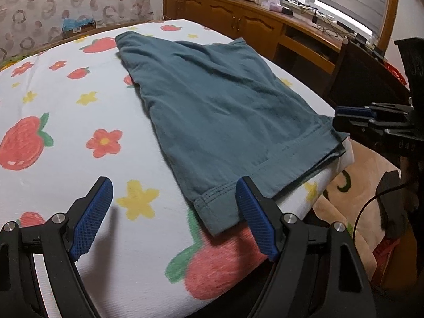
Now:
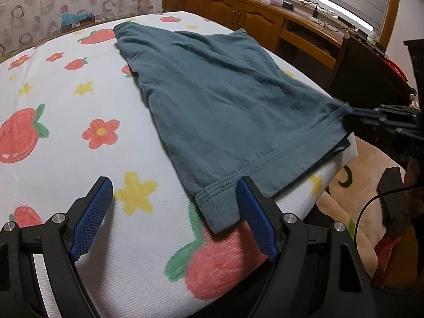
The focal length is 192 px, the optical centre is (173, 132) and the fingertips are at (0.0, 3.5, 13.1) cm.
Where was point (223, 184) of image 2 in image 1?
[220, 189]
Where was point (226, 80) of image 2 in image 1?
[224, 91]
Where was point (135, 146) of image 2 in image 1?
[137, 156]
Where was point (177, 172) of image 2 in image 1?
[177, 181]
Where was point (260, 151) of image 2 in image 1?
[257, 159]
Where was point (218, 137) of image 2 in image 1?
[216, 147]
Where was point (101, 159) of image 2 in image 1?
[105, 168]
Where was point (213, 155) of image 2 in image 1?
[212, 164]
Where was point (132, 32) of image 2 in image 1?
[133, 43]
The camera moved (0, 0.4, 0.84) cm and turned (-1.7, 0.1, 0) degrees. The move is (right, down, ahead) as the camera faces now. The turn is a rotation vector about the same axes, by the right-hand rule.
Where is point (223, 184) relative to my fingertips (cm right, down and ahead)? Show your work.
Same point in image 1: (220, 189)
Lens distortion: small
Corrected for the turn = (220, 189) rotated by (1.7, -0.1, 0) degrees = (219, 183)
Parallax in x = 219 - 223 = -4 px, too small to triangulate
Estimated depth ≈ 12.1 cm
Right of the camera ≈ 3.3 cm
Down from the camera ≈ 3.4 cm
Offset = (right, down, depth) - fingertips = (3.3, 3.4, 12.1) - (0.0, 3.5, 13.1) = (3.3, -0.1, -1.0) cm
If I closed now, would that point be between the fingertips? maybe
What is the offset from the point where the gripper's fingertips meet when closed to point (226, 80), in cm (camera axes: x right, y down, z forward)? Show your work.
Same point in image 1: (224, 91)
Lens distortion: small
Corrected for the turn = (224, 91) rotated by (1.7, -0.1, 0) degrees = (224, 85)
Parallax in y = 85 - 80 = 5 px, too small to triangulate
Estimated depth ≈ 20.6 cm
Right of the camera ≈ 5.9 cm
Down from the camera ≈ -5.9 cm
Offset = (right, down, depth) - fingertips = (5.9, -5.9, 20.6) - (0.0, 3.5, 13.1) = (5.9, -9.4, 7.5) cm
If I closed now, would that point be between the fingertips? no
